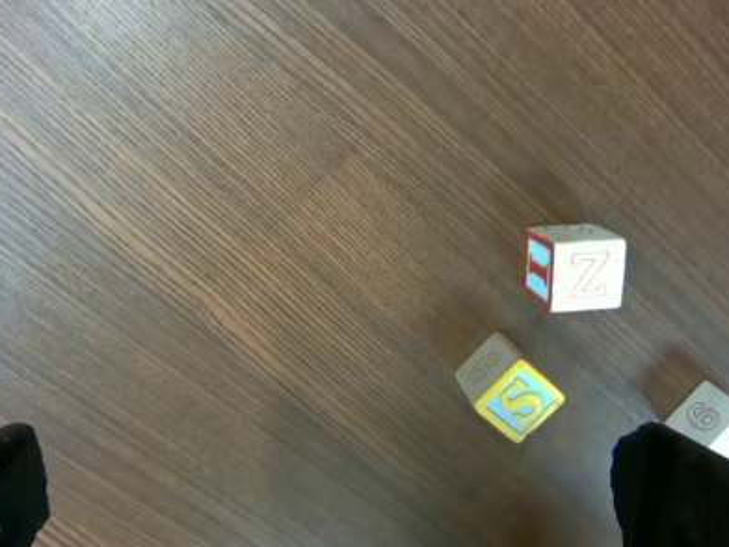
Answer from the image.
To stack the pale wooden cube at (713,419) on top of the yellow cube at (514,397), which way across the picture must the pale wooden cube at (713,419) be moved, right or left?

left

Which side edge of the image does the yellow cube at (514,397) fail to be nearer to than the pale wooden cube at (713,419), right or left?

right

